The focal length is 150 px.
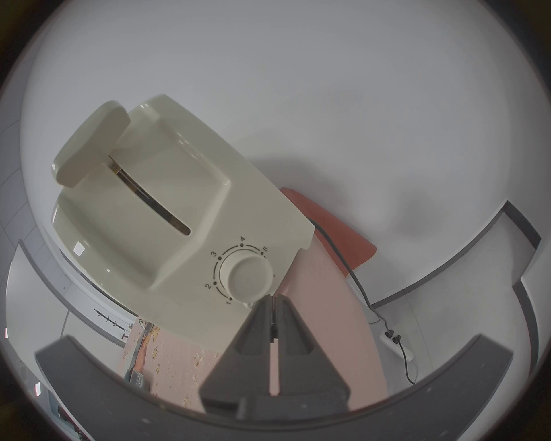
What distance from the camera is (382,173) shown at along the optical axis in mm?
227

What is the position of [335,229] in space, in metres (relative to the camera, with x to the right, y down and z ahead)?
(0.116, 0.018, 0.275)

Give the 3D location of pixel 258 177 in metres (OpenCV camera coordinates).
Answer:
(-0.011, -0.030, 0.099)

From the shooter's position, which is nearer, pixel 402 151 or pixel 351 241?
pixel 402 151

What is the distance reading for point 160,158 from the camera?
0.07m

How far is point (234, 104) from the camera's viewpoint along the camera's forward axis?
0.18 meters

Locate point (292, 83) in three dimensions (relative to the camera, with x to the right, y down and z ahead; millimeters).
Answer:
(23, -188, 160)

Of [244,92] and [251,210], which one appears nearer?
[251,210]

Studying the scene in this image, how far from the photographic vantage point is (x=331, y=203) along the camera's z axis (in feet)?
0.89

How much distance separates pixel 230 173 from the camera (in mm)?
89

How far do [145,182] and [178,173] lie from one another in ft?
0.07

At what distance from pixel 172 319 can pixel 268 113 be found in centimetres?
25.1

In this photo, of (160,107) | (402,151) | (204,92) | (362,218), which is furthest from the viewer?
(362,218)

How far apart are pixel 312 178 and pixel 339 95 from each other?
137 millimetres

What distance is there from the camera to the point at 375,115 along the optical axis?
0.17 meters

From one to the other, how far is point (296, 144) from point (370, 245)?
0.877 ft

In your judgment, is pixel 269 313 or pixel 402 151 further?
pixel 402 151

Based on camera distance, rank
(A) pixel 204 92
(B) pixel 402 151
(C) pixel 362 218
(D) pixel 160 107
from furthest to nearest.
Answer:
(C) pixel 362 218
(B) pixel 402 151
(A) pixel 204 92
(D) pixel 160 107

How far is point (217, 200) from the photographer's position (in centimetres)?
8.7

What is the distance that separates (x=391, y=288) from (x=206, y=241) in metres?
0.68

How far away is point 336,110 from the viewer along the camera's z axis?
17.7cm

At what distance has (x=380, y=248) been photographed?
332 millimetres

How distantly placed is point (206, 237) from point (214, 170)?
41 mm
